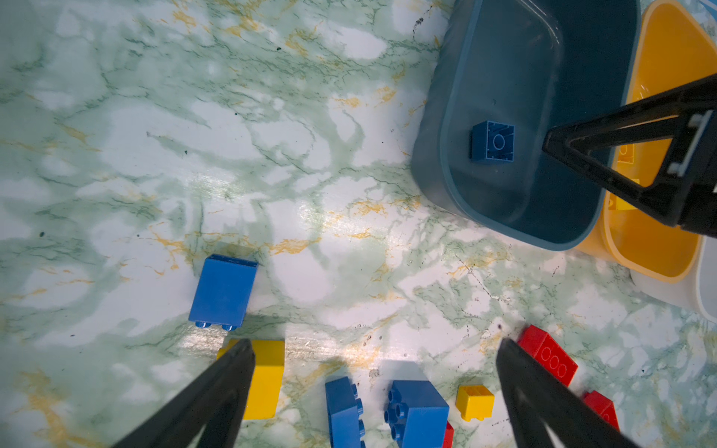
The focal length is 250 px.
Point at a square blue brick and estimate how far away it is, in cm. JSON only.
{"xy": [491, 136], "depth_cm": 23.3}
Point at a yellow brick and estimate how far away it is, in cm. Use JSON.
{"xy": [474, 400], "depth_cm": 23.7}
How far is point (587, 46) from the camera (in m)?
0.253
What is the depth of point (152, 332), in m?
0.167
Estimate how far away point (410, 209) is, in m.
0.227
